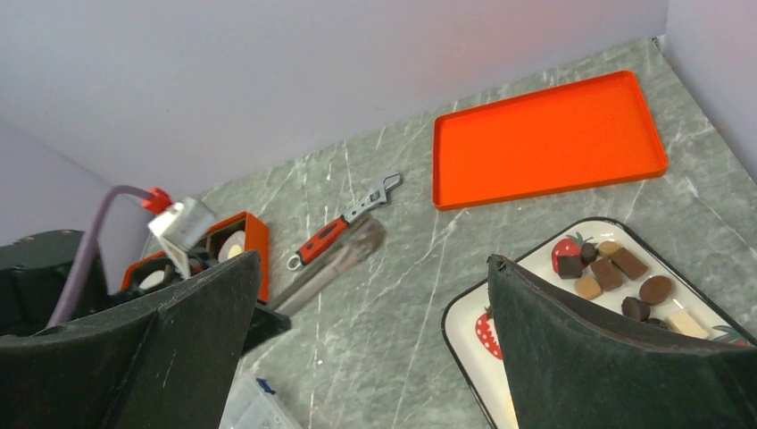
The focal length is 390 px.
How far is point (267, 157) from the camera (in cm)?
86.3
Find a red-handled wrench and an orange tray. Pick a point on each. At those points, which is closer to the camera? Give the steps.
Red-handled wrench: pixel (387, 182), depth: about 68.8 cm
Orange tray: pixel (566, 138), depth: about 59.4 cm
Comparison: 59.4 < 68.8
Answer: orange tray
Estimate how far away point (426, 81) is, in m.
0.709
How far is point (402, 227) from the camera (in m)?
0.635
